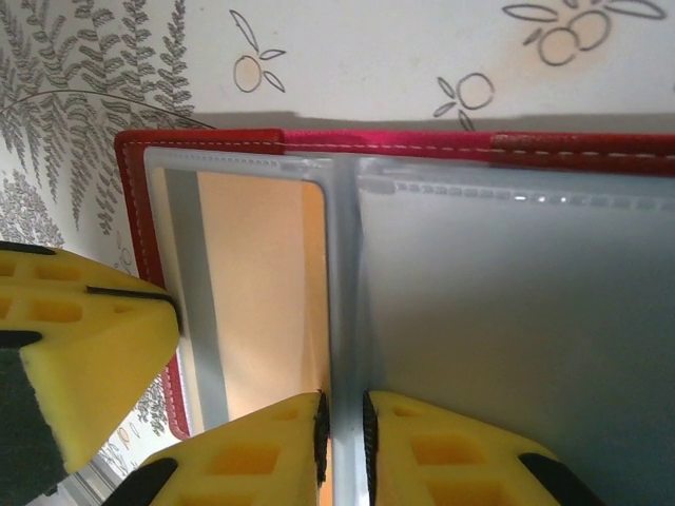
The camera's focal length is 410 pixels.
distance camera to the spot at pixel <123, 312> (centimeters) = 10.3
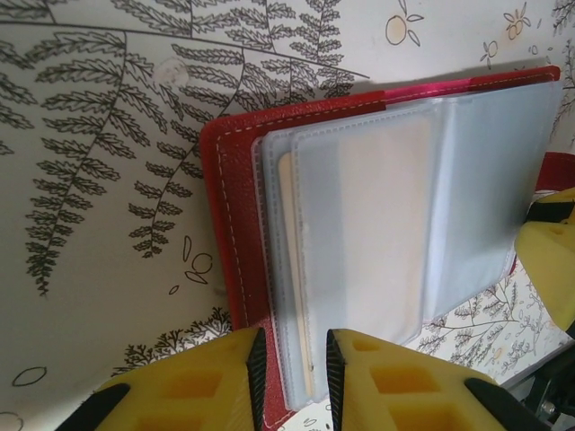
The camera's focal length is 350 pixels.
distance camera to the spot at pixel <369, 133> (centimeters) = 9.8
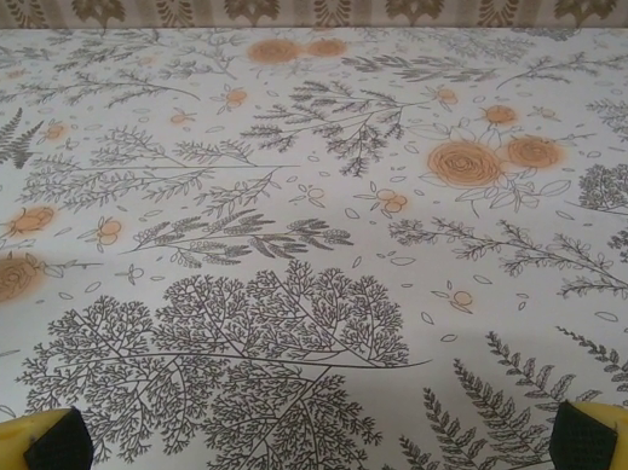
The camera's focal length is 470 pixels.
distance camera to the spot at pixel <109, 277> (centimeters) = 21.9
